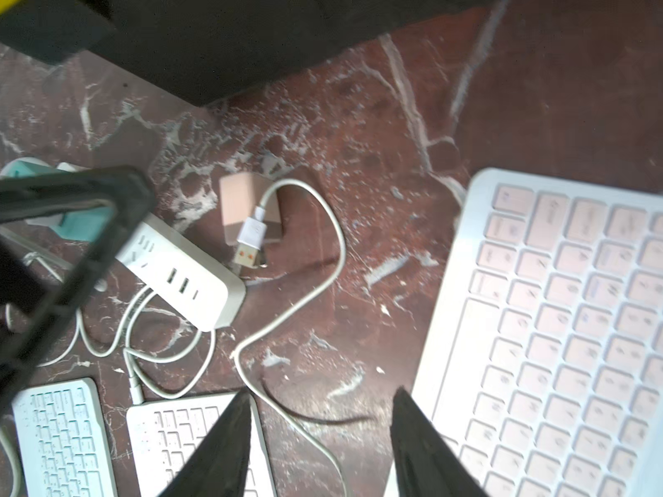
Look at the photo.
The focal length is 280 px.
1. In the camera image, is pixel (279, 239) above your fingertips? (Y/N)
Y
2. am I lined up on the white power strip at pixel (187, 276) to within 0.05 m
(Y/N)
N
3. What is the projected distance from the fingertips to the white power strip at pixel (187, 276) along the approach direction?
123 mm
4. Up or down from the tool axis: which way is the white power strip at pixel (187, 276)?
down
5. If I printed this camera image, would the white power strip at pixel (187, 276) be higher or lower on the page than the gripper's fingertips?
higher
